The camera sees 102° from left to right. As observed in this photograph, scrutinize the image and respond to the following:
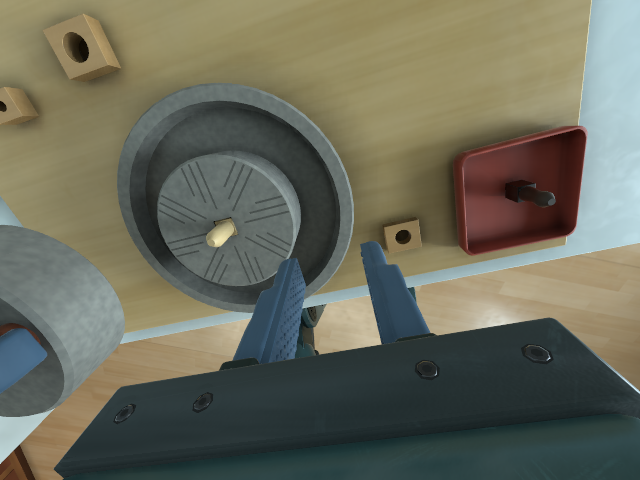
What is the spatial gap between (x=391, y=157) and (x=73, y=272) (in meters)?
0.274

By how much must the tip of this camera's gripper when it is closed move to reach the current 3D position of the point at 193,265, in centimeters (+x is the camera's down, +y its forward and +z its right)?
(1.0, 9.6, -12.7)

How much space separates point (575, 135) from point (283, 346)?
0.320 m

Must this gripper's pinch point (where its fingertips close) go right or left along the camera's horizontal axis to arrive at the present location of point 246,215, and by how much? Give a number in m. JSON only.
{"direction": "left", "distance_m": 0.070}

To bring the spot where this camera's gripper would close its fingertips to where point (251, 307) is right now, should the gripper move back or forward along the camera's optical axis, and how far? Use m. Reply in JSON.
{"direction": "forward", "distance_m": 0.144}

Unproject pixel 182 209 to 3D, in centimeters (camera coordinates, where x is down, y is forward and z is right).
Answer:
(-2.6, 22.5, -11.9)

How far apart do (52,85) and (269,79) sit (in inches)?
8.42

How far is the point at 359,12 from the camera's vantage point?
0.730 feet

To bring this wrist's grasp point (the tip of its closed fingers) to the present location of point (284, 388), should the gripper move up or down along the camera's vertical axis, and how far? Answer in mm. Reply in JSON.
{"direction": "down", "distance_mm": 18}

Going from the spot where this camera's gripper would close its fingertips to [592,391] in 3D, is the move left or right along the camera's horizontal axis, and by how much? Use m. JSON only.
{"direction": "right", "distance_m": 0.038}

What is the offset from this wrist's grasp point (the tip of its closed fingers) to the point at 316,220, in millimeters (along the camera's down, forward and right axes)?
(-35, 117, -10)

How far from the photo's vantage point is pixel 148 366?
59.37 inches

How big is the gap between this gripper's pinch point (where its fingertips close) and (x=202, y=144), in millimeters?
181

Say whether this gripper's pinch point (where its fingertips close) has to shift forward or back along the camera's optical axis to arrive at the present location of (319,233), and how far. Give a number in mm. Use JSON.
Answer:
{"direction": "forward", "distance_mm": 123}

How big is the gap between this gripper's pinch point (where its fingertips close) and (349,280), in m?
0.183

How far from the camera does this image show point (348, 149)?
0.267 metres

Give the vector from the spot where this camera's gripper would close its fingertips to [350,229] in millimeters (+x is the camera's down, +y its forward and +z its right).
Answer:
(-25, 101, 23)

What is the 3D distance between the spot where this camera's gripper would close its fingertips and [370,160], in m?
0.160

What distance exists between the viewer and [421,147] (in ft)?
0.863

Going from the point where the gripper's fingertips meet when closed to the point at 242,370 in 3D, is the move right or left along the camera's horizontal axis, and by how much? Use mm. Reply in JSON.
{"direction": "left", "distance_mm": 26}
